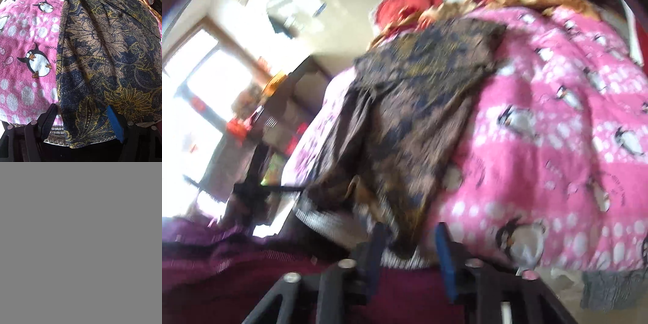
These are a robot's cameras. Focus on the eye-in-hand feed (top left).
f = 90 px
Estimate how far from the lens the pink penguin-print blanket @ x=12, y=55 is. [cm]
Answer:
Somewhere near 9.8 centimetres.
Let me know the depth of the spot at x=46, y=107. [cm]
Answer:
The depth is 10.7 centimetres.
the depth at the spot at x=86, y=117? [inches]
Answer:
About 4.4 inches.
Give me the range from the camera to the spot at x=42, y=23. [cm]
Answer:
Approximately 12.8 centimetres.
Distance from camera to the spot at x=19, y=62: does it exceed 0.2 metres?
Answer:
Nope
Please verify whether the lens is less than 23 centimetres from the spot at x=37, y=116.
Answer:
Yep
